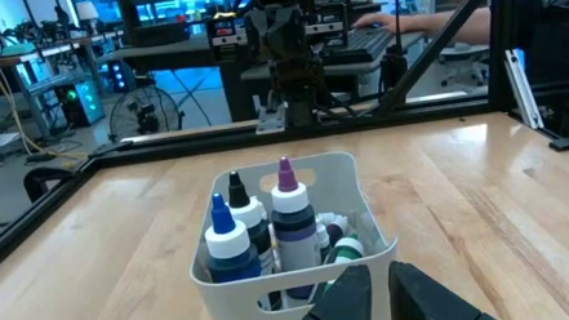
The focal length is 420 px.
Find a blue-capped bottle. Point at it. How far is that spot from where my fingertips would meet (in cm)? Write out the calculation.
Where the fingertips would meet: pixel (374, 274), depth ≈ 11.0 cm
Blue-capped bottle: pixel (234, 265), depth ≈ 26.9 cm
Ahead = object depth - fingertip depth = 26.9 - 11.0 = 15.9 cm
Right of the fingertips ≈ -7.6 cm
Down from the fingertips ≈ 2.2 cm
Distance = √(ahead² + right² + down²) = √(15.9² + (-7.6)² + 2.2²) = 17.8 cm
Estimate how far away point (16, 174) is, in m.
3.297
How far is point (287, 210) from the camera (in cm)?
32.0
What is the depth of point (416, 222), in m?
0.447
